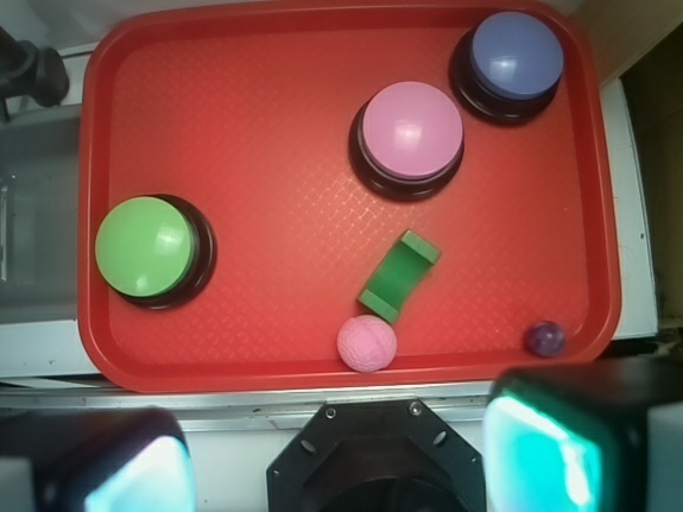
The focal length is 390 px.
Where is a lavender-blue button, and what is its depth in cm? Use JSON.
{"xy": [517, 56], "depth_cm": 27.3}
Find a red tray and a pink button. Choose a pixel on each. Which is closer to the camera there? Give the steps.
Red tray: pixel (266, 131), depth ≈ 30.5 cm
Pink button: pixel (410, 131), depth ≈ 27.6 cm
Compare the depths: 27.6 < 30.5
Answer: pink button
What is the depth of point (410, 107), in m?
0.277
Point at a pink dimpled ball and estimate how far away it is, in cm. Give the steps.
Location: (367, 342)
Edge pixels: (367, 315), (367, 372)
Apparent size = 372 − 315 = 57 px
True size ≈ 4.0 cm
Distance = focal length × true size / apparent size = 390 × 4.0 / 57 = 27.4 cm
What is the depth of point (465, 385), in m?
0.288
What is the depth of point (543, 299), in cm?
29.8
